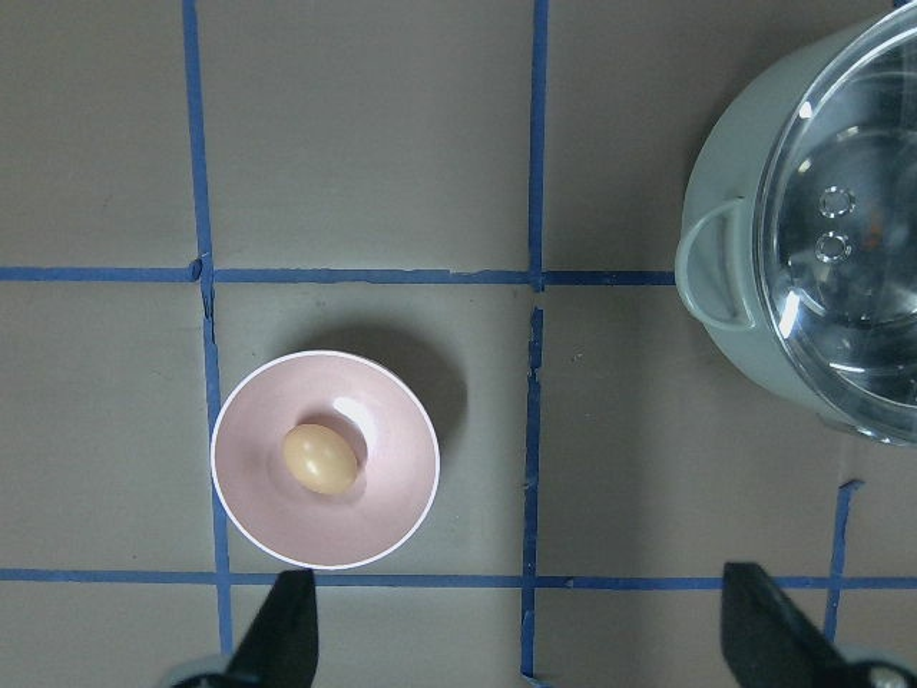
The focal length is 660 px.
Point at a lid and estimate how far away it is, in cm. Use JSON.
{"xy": [836, 261], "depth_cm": 43.2}
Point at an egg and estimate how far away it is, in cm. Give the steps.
Pixel: (320, 457)
Edge pixels: (290, 430), (348, 488)
Span in pixels = √((348 − 290)² + (488 − 430)²) = 82 px
Physical span ≈ 5.9 cm
Depth = focal length × physical span ÷ span in pixels = 660 × 5.9 ÷ 82 = 47.5 cm
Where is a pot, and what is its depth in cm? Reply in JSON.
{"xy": [797, 254], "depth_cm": 42.9}
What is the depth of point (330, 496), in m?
0.497
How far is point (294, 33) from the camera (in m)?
0.452
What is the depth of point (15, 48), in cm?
45.4
